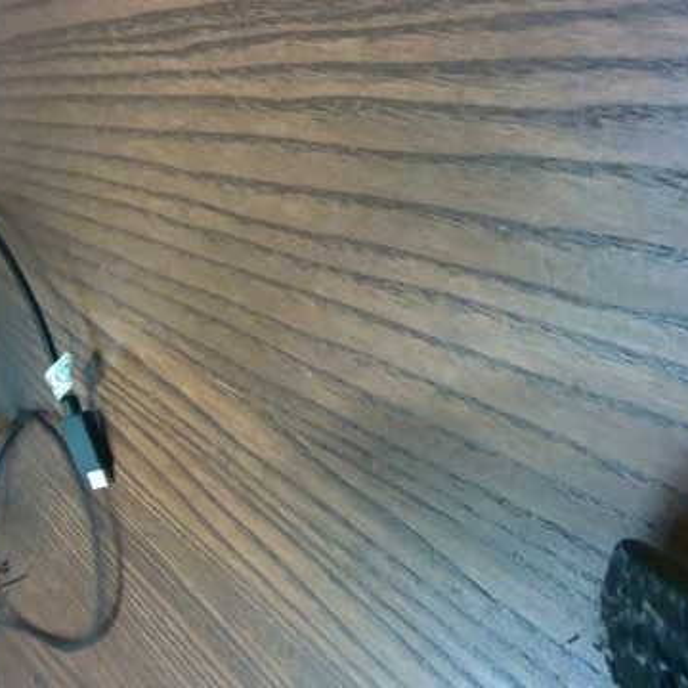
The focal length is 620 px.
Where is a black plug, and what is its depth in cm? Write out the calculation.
Pixel: (85, 429)
Edges: (70, 394), (104, 486)
Apparent span = √((104 − 70)² + (486 − 394)²) = 98 px
True span ≈ 3.4 cm
Distance = focal length × true span ÷ apparent span = 620 × 3.4 ÷ 98 = 21.5 cm
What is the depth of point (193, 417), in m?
0.183
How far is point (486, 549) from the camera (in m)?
0.124
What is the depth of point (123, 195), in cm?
19.3
